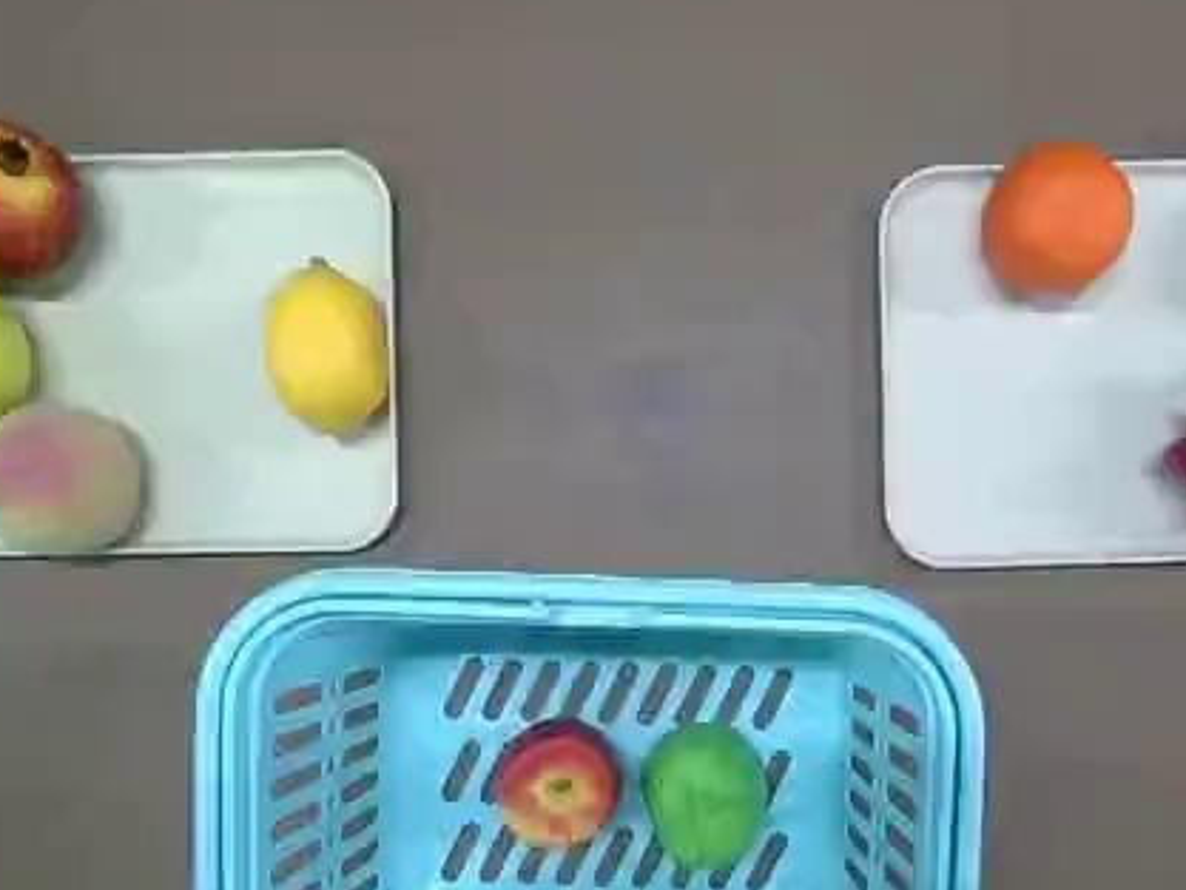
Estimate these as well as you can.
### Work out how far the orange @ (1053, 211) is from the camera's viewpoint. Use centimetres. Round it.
54 centimetres

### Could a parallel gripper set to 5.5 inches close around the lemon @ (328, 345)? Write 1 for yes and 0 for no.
1

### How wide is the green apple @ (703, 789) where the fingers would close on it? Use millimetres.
65 millimetres

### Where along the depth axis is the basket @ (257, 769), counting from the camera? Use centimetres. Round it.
46 centimetres

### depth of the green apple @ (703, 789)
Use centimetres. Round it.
55 centimetres

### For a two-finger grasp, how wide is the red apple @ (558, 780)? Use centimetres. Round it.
7 centimetres

